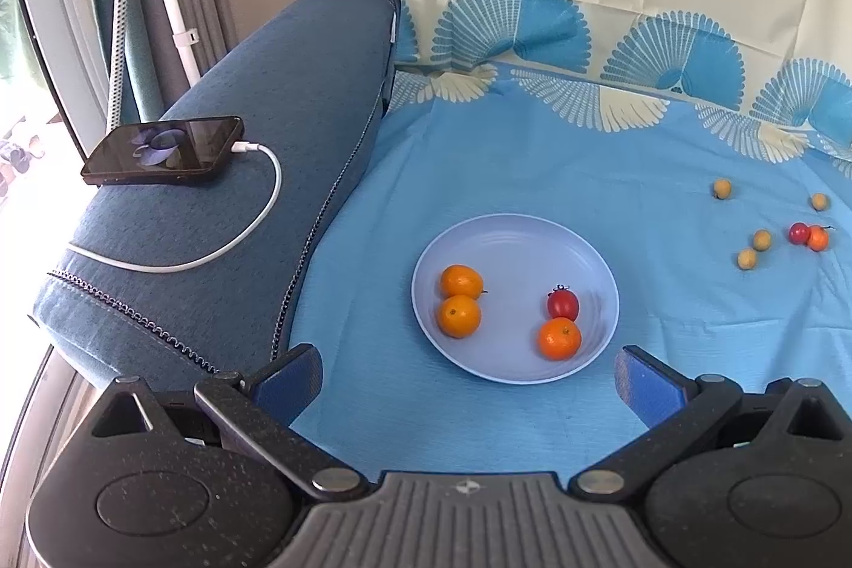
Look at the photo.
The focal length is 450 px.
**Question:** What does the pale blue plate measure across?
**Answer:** Approximately 19 centimeters

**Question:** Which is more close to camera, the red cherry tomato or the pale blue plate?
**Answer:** The red cherry tomato

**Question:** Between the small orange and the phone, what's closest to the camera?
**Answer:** The phone

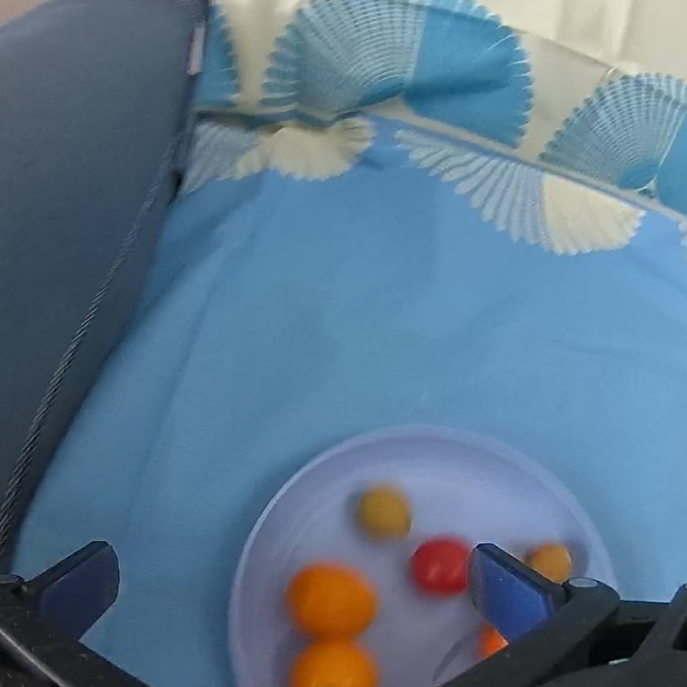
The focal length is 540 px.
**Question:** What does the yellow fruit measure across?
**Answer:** Approximately 3 centimeters

